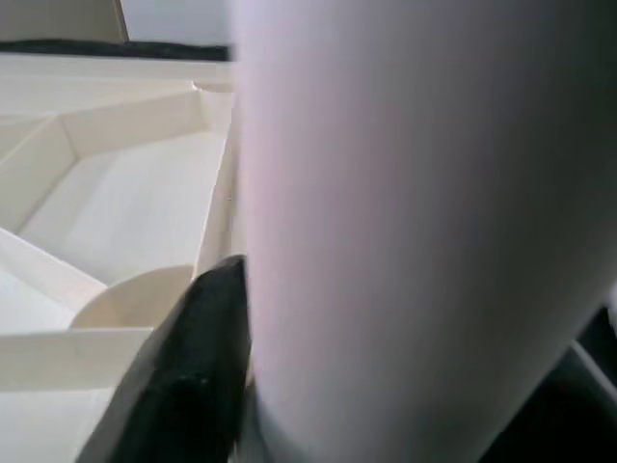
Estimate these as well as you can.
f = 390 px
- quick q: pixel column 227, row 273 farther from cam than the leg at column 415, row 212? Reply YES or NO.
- YES
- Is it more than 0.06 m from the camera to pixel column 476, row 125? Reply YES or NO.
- NO
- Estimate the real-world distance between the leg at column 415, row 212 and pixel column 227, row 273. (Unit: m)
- 0.046 m
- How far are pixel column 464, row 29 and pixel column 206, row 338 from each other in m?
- 0.054 m
